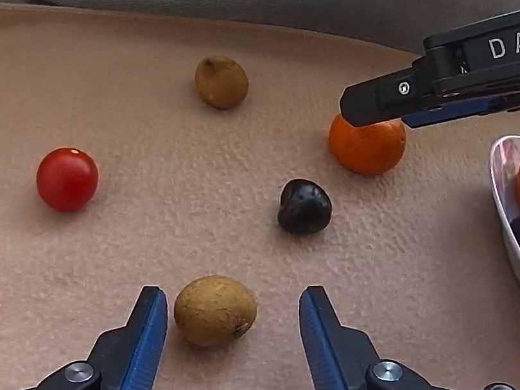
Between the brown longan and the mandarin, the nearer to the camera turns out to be the brown longan.
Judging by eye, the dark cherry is 16cm from the camera.
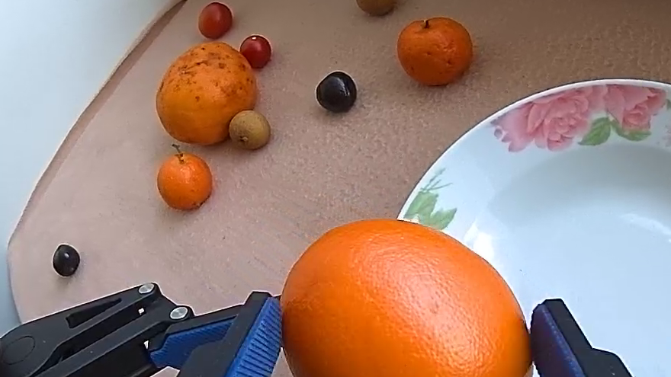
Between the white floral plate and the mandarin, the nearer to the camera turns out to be the white floral plate.
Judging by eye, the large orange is 10cm from the camera.
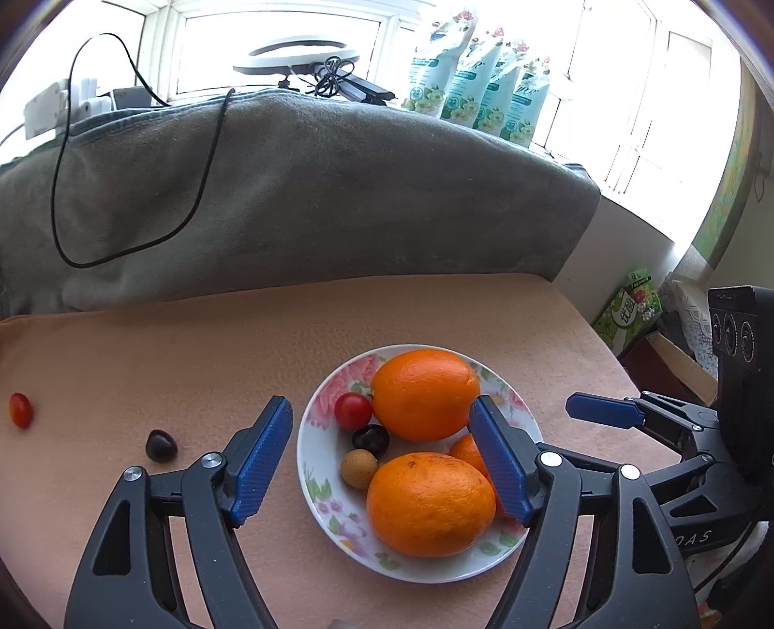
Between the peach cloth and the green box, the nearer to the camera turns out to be the peach cloth.
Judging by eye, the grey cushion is 21cm from the camera.
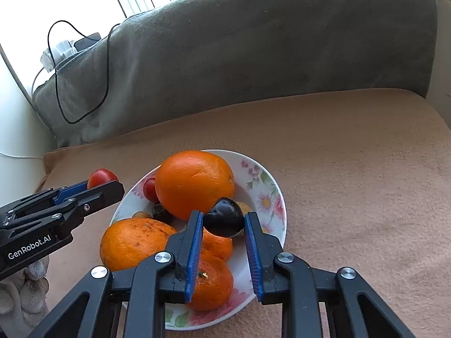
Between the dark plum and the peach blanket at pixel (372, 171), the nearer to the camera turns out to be the dark plum.
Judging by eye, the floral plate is 17cm from the camera.
